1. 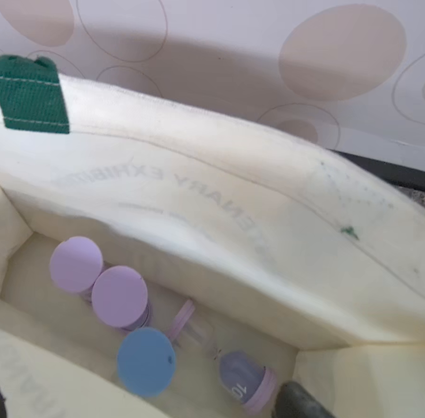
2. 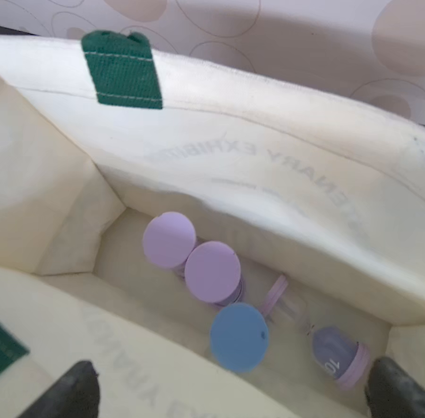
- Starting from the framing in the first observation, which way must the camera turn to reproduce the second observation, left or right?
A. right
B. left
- B. left
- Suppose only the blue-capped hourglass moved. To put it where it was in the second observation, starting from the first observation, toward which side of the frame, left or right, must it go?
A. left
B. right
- B. right
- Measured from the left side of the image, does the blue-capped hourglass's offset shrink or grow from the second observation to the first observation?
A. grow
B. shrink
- B. shrink
